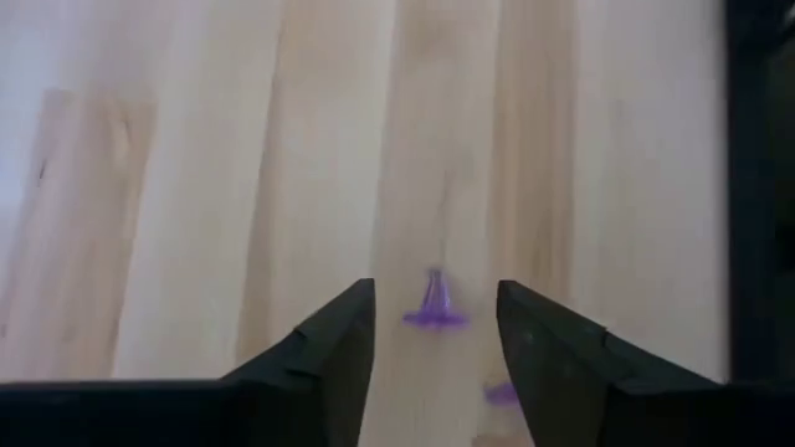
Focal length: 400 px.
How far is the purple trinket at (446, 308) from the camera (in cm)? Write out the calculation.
True size ≈ 1.8 cm
Endpoints: (423, 296), (466, 319)
Size in pixels = sqrt((466 - 423)^2 + (319 - 296)^2) = 49 px
Depth = focal length * true size / size in pixels = 400 * 1.8 / 49 = 14.7 cm
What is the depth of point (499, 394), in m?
0.151
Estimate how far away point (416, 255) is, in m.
0.155
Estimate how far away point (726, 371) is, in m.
0.156
